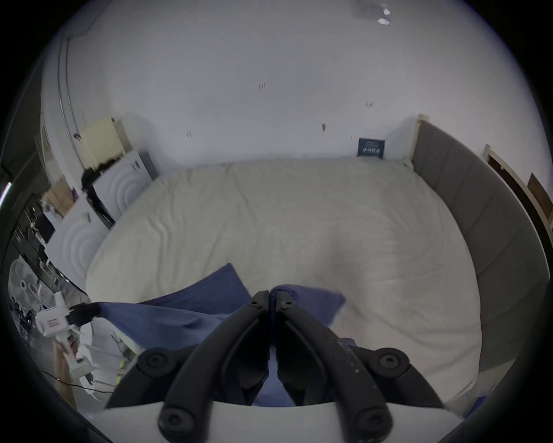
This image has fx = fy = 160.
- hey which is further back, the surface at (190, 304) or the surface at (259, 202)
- the surface at (259, 202)
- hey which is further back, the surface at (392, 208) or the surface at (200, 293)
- the surface at (392, 208)
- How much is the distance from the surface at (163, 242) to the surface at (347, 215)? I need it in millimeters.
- 746 millimetres
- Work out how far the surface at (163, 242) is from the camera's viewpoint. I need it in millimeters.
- 587 millimetres
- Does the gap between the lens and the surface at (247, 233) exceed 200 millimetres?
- yes
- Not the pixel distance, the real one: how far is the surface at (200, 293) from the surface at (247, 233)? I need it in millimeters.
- 255 millimetres
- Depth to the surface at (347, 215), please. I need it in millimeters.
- 550 millimetres
